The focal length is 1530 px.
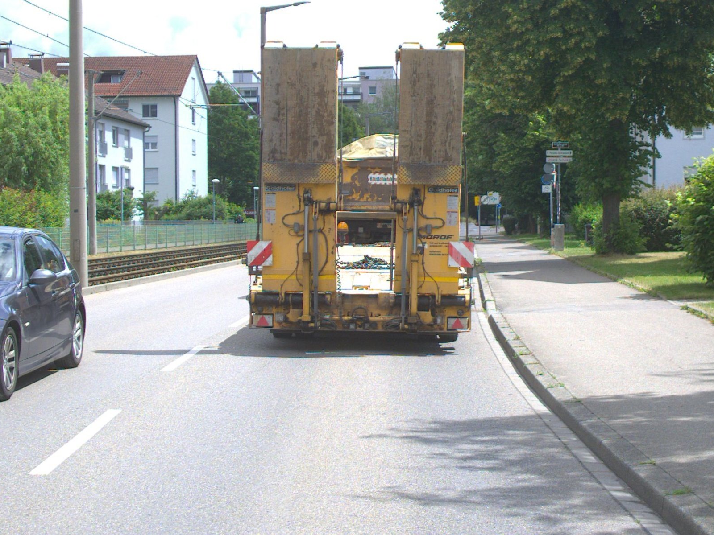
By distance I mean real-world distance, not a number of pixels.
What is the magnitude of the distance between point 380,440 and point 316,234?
641 cm

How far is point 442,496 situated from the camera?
334 inches

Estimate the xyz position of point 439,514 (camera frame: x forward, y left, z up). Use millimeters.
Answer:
(8024, -432, -1285)

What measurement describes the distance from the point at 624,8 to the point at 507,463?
36698 millimetres

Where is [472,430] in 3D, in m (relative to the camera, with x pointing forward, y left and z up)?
(11.13, -0.84, -1.18)

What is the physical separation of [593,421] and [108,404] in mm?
3815

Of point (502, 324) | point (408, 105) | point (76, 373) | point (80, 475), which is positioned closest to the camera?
point (80, 475)

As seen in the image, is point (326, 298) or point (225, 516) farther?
point (326, 298)

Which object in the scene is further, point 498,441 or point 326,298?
point 326,298

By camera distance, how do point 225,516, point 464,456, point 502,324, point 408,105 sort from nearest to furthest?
1. point 225,516
2. point 464,456
3. point 408,105
4. point 502,324

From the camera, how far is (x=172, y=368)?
15.0 m

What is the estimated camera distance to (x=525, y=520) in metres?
7.87

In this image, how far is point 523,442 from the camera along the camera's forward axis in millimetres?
10665

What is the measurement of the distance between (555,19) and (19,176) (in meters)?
32.5

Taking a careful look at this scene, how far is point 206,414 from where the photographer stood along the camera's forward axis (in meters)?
11.6

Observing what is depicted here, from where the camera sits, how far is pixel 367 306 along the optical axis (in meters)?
17.1

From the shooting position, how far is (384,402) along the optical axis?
41.2 feet

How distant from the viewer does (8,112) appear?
68.7 m

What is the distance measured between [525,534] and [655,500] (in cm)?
122

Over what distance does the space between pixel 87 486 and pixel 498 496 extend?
89.8 inches

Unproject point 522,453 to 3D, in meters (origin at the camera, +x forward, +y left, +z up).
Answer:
(10.15, -1.10, -1.23)

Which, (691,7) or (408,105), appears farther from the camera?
(691,7)

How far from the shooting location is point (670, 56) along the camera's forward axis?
43.2 m
